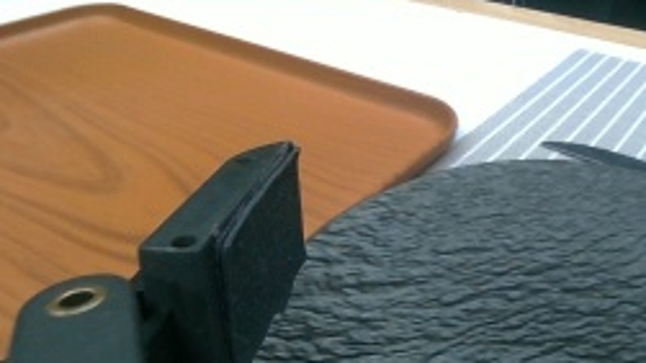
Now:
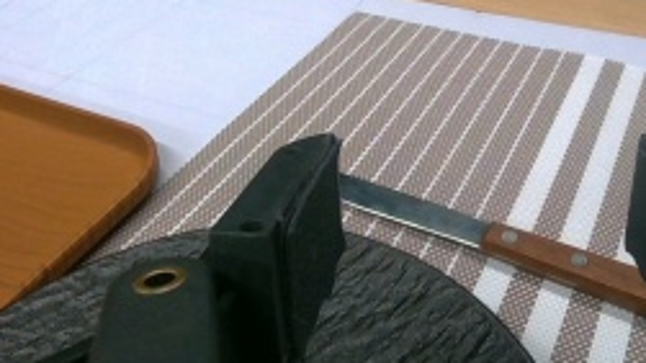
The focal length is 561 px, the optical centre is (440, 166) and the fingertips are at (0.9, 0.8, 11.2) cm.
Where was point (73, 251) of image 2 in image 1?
[402, 173]
